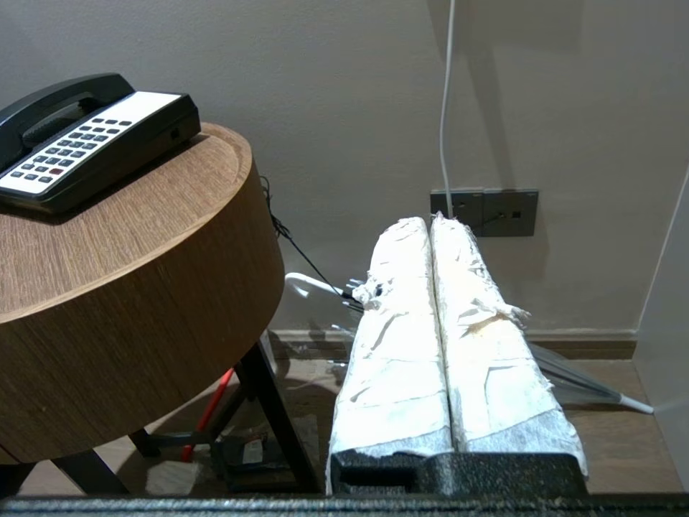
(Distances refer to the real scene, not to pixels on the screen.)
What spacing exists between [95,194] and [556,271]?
2.371ft

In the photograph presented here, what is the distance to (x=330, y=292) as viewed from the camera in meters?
0.929

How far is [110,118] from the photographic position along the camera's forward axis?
53.3cm

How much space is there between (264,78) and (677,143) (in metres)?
0.612

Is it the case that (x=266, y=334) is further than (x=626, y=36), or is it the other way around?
(x=266, y=334)

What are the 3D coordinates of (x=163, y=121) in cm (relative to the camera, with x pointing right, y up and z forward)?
(-20.3, 15.4, 53.9)

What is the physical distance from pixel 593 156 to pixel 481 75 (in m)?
0.216

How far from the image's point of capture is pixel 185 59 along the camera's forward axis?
2.263 feet

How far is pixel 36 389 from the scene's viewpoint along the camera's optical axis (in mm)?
374

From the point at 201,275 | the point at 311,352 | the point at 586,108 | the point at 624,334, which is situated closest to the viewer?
the point at 201,275

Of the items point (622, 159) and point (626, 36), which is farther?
point (622, 159)

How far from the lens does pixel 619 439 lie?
78.1 centimetres

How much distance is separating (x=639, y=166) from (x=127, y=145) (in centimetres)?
69.5

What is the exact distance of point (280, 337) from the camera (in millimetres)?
1056

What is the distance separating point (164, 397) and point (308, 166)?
44.5 cm

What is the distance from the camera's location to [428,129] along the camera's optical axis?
69.0 centimetres

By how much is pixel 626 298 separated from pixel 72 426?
0.872 meters

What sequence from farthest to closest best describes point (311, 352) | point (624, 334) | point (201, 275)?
point (311, 352) > point (624, 334) > point (201, 275)

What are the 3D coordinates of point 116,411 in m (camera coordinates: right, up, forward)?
(-0.196, -0.133, 0.415)

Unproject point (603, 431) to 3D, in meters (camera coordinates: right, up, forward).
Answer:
(0.474, -0.319, 0.798)

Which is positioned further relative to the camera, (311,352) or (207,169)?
(311,352)

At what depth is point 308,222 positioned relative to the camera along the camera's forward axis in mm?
841

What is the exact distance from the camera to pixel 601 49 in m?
0.573
